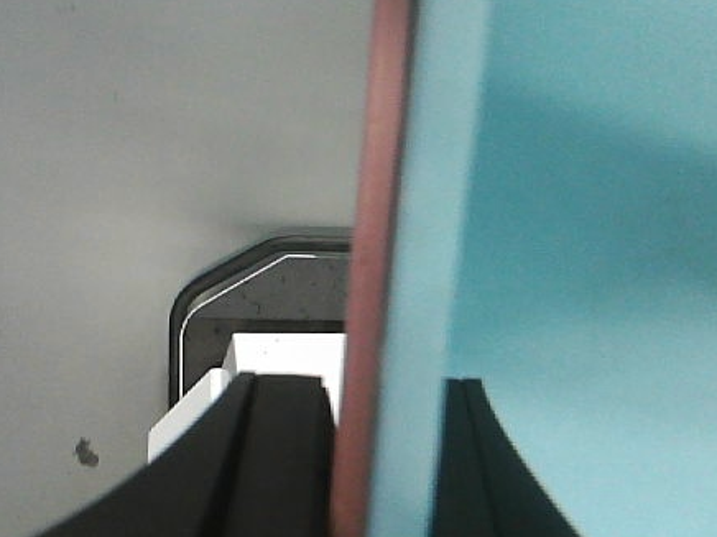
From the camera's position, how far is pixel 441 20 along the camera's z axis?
7.5cm

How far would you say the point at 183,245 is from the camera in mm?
989

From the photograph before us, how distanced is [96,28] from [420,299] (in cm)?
94.8

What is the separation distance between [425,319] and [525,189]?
93 millimetres

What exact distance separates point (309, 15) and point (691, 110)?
34.58 inches

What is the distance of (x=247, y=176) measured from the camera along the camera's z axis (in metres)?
0.997

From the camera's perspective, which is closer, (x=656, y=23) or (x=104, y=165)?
(x=656, y=23)

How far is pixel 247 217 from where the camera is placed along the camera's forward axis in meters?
1.002

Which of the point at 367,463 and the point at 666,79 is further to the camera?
the point at 666,79

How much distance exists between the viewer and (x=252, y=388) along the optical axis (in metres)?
0.111

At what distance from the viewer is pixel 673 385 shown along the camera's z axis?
17.1cm

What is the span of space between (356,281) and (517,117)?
0.295 feet

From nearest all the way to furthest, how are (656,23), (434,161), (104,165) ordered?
1. (434,161)
2. (656,23)
3. (104,165)

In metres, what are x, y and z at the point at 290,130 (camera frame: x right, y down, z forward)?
(-0.085, -0.173, 1.007)

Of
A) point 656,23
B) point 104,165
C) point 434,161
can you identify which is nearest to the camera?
point 434,161

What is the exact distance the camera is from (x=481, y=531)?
80mm

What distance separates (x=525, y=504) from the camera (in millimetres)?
85

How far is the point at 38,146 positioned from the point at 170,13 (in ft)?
0.720

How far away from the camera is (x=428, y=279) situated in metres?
0.077

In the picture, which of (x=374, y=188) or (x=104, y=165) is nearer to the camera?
(x=374, y=188)

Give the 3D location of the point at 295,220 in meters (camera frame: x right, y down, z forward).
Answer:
(-0.079, -0.060, 1.011)

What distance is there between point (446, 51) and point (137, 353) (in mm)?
965

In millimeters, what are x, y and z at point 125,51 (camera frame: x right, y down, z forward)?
(-271, -254, 939)
